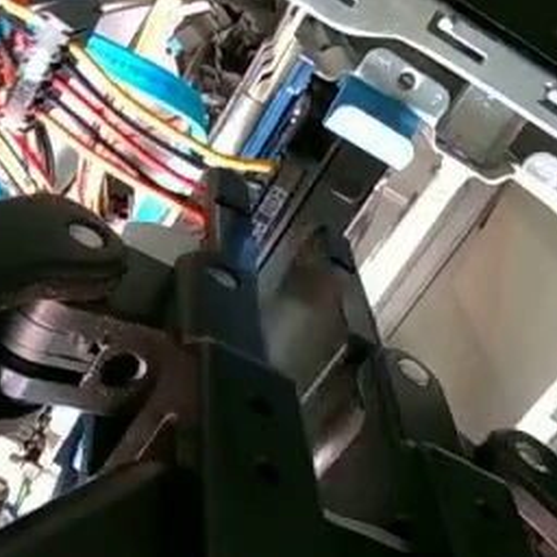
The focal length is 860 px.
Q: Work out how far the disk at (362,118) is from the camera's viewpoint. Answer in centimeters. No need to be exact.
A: approximately 15 centimeters
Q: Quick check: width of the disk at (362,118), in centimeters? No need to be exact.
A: approximately 1 centimeter
